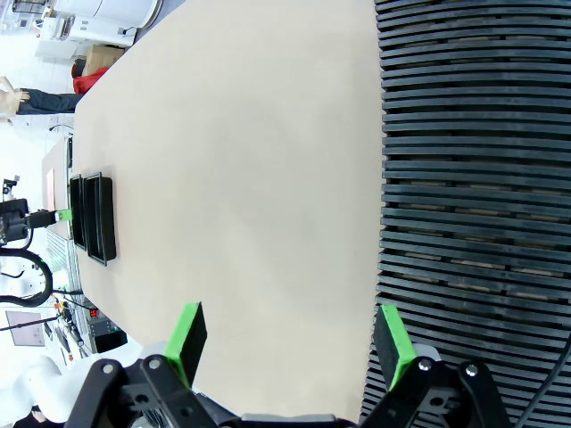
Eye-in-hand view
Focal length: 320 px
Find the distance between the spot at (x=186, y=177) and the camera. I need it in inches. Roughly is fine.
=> 16 inches from the camera.
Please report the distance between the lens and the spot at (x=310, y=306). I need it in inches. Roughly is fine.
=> Its depth is about 11 inches.
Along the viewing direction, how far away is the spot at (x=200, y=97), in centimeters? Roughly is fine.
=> Its depth is about 36 centimeters.
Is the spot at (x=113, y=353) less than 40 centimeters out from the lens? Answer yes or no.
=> No.
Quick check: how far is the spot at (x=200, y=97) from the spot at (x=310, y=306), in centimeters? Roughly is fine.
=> Roughly 28 centimeters in a straight line.
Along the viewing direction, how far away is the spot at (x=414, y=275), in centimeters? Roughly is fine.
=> Around 20 centimeters.
